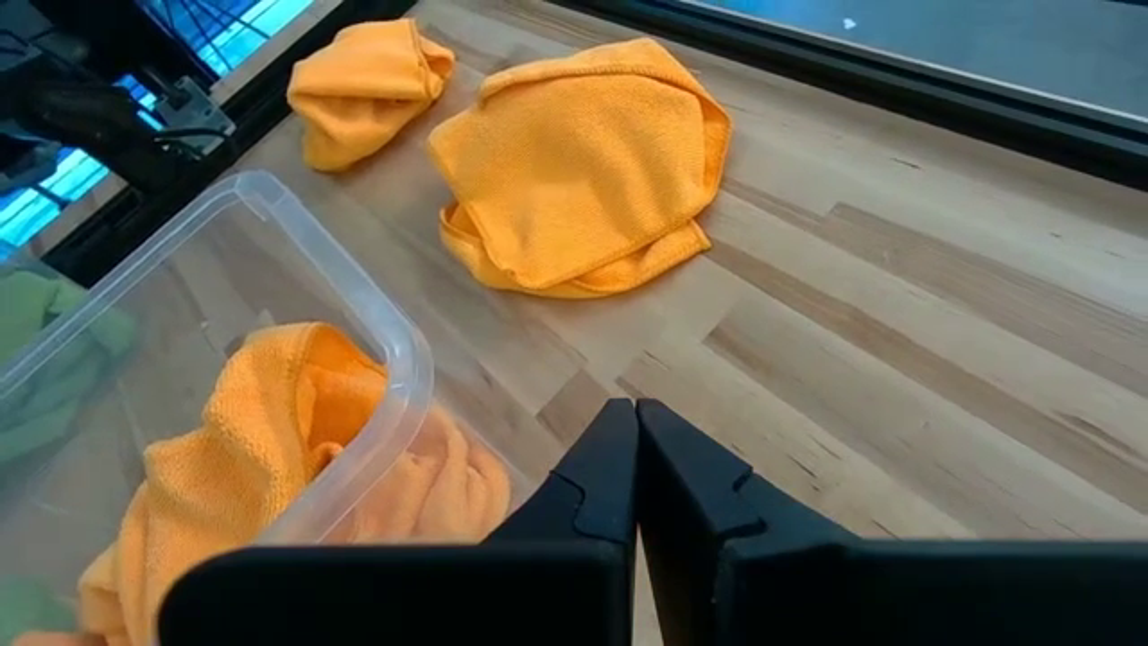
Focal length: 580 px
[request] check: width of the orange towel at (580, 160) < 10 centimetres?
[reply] No
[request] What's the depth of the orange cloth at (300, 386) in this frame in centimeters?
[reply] Its depth is about 27.8 centimetres.
